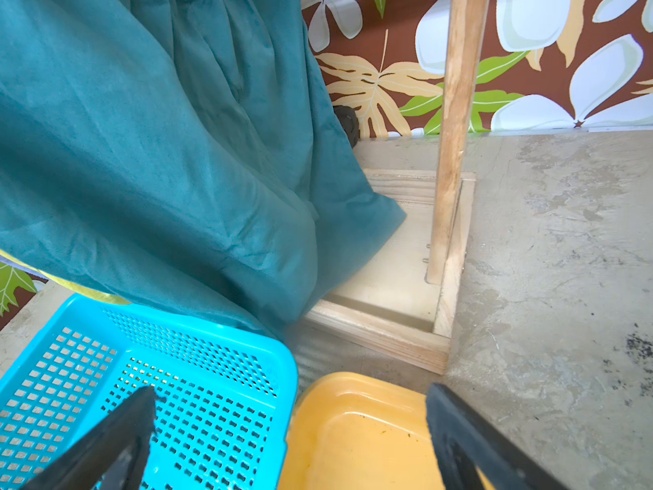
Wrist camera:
| lateral correction for the yellow tray at 360,443 | right |
| the blue basket at 221,371 left-right relation to gripper | left |
| required vertical gripper shift to the yellow tray at 360,443, wrist frame | down by 18.8 centimeters |
| end effector to the yellow tray at 360,443 axial | 9.4 centimeters |
| the blue basket at 221,371 depth along approach from the fingertips | 16.4 centimeters |
